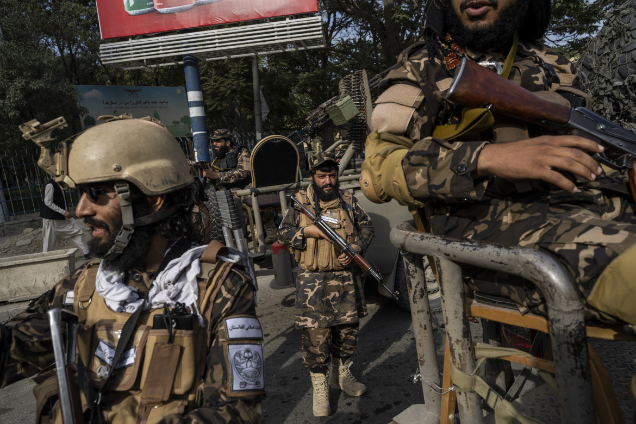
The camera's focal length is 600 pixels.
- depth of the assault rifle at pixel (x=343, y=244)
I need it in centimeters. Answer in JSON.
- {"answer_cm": 355}
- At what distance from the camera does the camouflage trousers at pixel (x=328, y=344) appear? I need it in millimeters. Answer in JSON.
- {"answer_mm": 3464}
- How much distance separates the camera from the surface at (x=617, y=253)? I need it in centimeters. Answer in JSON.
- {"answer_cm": 171}
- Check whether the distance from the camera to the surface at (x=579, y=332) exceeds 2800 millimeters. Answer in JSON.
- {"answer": false}
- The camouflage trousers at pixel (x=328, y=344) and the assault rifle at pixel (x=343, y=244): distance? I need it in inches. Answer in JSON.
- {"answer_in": 23}
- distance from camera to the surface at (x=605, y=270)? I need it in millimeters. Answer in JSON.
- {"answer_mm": 1707}
